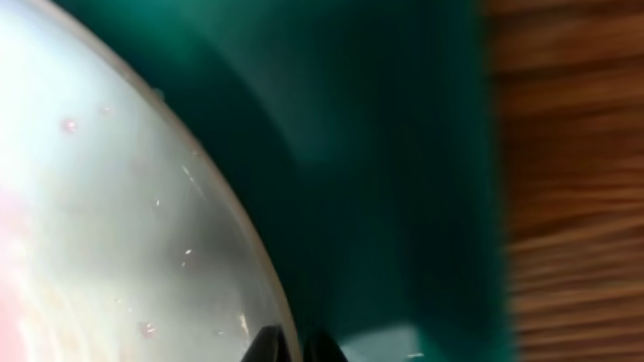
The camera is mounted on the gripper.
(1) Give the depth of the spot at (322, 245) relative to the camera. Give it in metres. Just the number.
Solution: 0.092
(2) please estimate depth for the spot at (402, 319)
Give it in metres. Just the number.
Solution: 0.097
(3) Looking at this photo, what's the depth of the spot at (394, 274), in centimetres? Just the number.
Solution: 9.4
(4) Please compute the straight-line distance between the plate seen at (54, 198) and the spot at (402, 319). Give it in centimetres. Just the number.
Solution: 7.6
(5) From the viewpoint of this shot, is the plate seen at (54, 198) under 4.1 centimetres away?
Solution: no
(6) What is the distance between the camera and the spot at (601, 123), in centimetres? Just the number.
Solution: 8.2
